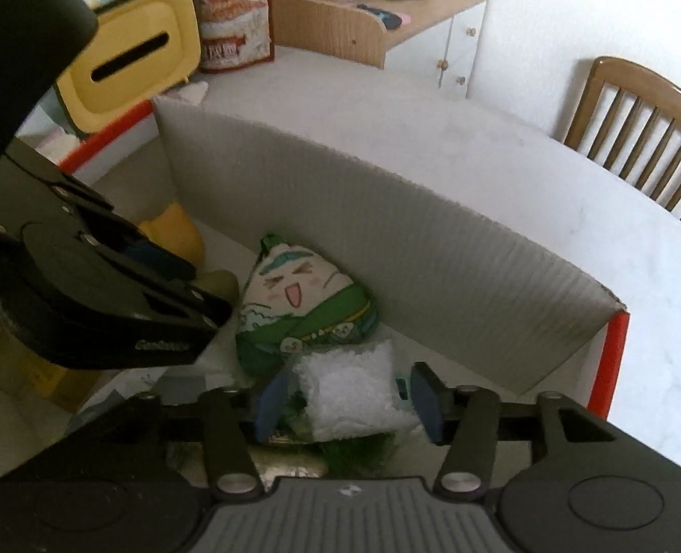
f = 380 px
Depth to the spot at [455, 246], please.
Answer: approximately 16.4 centimeters
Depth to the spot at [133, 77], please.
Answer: approximately 34.1 centimeters
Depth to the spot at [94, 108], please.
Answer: approximately 32.2 centimeters
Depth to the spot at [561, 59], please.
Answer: approximately 76.7 centimeters
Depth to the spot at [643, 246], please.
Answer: approximately 28.7 centimeters
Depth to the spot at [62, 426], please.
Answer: approximately 19.1 centimeters
